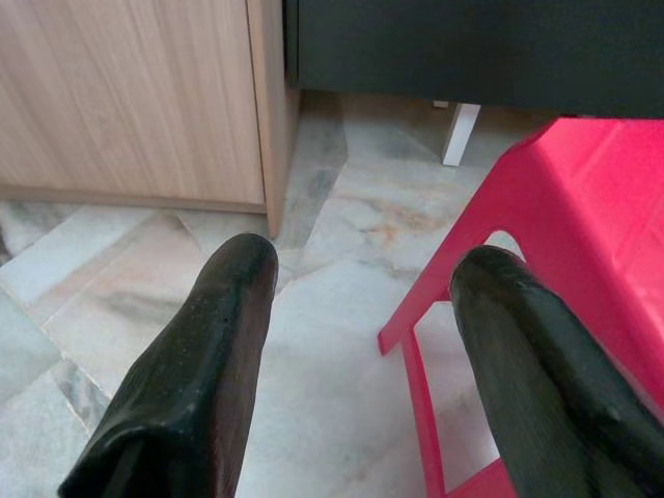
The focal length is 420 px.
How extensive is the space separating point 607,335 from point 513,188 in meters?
0.139

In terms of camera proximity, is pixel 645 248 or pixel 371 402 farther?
pixel 371 402

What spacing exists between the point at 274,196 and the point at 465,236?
392mm

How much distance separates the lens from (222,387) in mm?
61

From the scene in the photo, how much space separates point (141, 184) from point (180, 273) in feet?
0.537

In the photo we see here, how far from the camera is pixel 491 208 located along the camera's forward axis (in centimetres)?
36.2

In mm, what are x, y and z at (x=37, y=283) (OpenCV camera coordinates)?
(-501, 54, 705)

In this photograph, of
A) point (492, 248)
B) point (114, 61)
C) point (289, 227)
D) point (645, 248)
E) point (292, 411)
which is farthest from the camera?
point (289, 227)

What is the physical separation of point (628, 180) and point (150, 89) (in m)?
0.551

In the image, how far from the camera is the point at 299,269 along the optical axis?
2.489 ft

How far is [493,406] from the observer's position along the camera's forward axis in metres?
0.085

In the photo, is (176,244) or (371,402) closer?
(371,402)

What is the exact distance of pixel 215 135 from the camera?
2.016 ft

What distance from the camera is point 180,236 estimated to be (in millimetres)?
784

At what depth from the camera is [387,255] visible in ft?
2.596

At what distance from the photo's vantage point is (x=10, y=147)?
65.4 centimetres

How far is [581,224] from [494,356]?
21.8cm

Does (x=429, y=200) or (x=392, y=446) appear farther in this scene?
(x=429, y=200)

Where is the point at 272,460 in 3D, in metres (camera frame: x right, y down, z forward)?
(-0.084, 0.280, 0.565)

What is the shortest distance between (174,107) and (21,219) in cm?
44.4

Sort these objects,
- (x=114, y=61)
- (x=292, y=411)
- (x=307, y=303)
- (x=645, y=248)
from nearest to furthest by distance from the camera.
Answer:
1. (x=645, y=248)
2. (x=114, y=61)
3. (x=292, y=411)
4. (x=307, y=303)

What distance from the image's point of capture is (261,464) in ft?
1.842

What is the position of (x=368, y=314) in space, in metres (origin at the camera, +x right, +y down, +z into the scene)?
(0.057, 0.107, 0.710)
